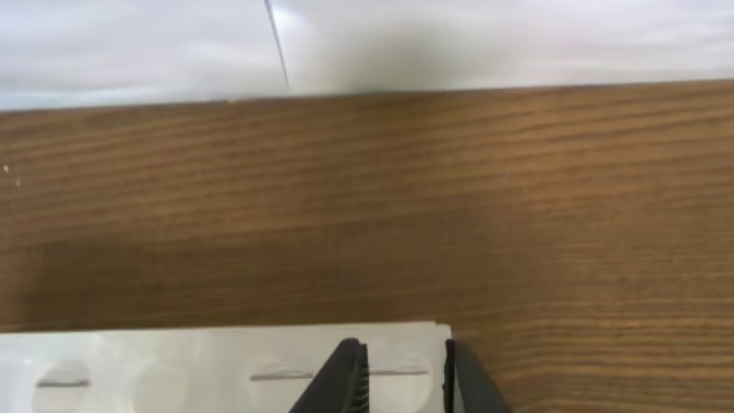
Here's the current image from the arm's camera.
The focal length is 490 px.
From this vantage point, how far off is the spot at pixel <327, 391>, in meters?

Roughly 0.08 m.

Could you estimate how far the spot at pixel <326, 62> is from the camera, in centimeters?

26 cm or so.

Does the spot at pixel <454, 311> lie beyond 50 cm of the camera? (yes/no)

no

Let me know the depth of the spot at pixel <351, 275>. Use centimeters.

23 cm or so.

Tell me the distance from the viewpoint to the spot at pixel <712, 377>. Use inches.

That's 8 in.

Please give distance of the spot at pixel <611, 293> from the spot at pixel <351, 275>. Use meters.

I get 0.12 m.

